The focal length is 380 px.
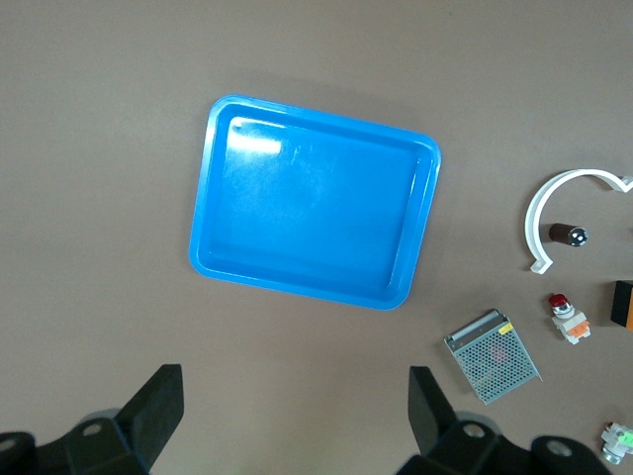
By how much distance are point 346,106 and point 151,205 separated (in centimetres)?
32.3

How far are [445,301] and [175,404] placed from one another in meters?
0.53

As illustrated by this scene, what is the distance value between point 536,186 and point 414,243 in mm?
213

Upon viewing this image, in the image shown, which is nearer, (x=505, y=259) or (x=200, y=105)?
(x=200, y=105)

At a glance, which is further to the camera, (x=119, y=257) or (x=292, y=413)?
(x=292, y=413)

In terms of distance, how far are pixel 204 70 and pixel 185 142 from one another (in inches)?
4.08

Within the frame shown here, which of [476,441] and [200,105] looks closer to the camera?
[476,441]

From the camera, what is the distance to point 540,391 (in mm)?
645

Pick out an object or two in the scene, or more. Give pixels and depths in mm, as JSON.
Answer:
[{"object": "blue tray", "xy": [312, 198], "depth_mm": 577}]

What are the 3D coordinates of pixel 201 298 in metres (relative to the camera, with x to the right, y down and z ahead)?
(-0.184, 0.088, 0.597)

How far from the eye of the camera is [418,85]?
1.819 feet

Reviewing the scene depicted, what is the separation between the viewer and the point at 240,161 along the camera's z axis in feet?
1.85

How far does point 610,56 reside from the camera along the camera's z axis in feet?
1.83

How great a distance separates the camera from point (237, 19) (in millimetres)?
532

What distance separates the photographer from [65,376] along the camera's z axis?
611 millimetres

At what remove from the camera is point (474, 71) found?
1.817 feet

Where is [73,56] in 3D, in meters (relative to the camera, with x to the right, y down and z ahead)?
(-0.345, -0.259, 0.532)

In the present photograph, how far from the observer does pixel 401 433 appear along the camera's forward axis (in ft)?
2.13
